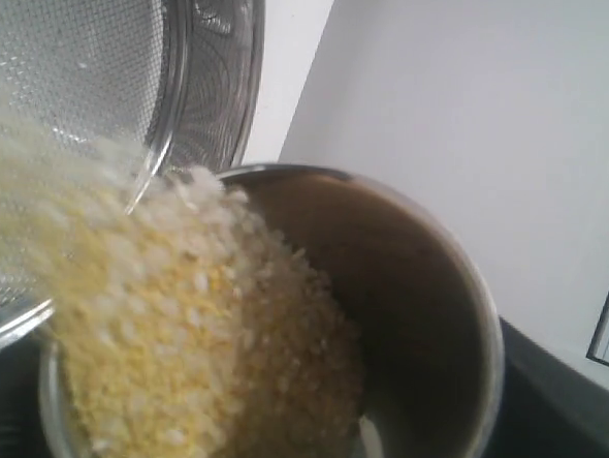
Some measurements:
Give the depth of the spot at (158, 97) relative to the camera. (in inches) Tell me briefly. The camera is 9.6 inches from the spot at (158, 97).
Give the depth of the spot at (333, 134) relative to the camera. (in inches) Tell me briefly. The camera is 35.1 inches from the spot at (333, 134).
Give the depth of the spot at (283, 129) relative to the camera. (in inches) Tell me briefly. The camera is 16.9 inches from the spot at (283, 129).
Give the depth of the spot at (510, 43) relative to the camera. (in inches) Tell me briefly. The camera is 32.6 inches from the spot at (510, 43).
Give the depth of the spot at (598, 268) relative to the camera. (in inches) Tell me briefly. The camera is 30.7 inches from the spot at (598, 268).
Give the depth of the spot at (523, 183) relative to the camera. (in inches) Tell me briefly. The camera is 32.0 inches from the spot at (523, 183).
